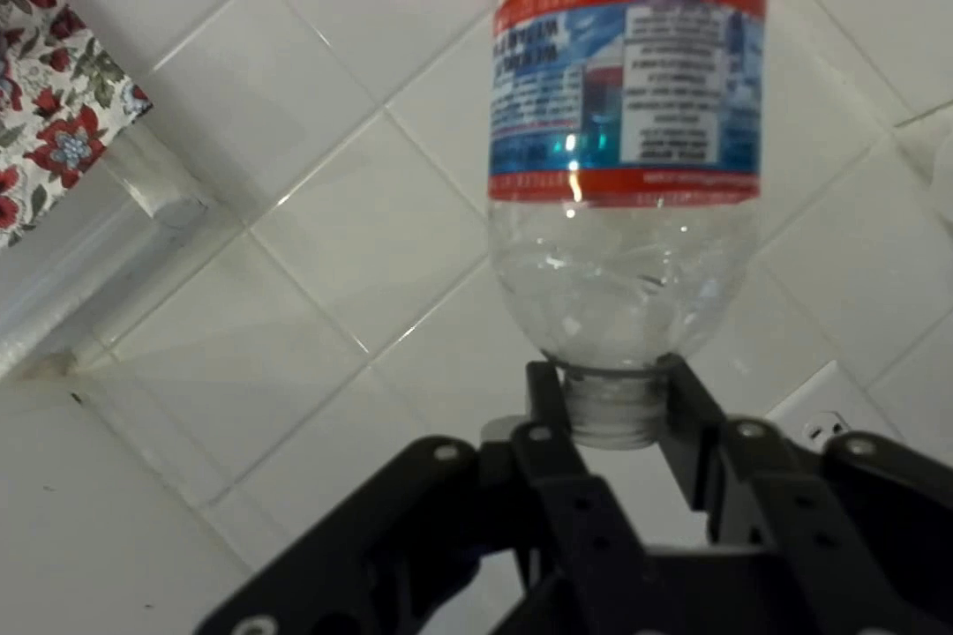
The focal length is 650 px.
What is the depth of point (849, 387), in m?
0.390
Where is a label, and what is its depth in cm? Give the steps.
Location: (626, 78)
Opposite edges: (492, 103), (760, 103)
Apparent size = 760 - 492 = 268 px
Actual size: about 5.8 cm
Depth = focal length * actual size / apparent size = 650 * 5.8 / 268 = 14.1 cm
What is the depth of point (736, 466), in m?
0.117
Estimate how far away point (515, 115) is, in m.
0.144
